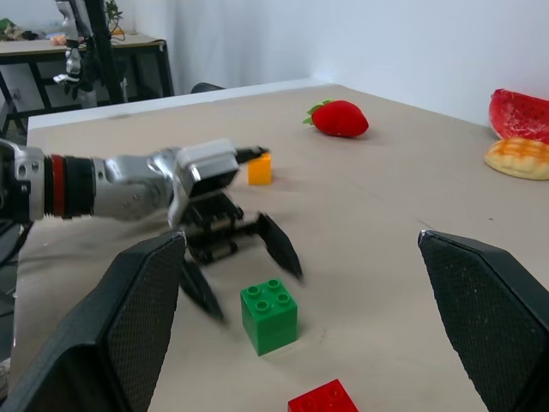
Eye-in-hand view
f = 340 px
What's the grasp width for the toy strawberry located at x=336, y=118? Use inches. Something like 2.4 in.
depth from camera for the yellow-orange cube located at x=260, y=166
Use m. 0.432 m or so.
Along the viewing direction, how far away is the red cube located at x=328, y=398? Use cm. The camera is 17.1 cm from the red cube located at x=328, y=398.
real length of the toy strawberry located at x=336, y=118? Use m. I'd guess 0.098 m.
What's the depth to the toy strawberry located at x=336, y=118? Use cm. 57.3 cm or so.
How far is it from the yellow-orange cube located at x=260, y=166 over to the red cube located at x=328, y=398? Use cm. About 30.2 cm.
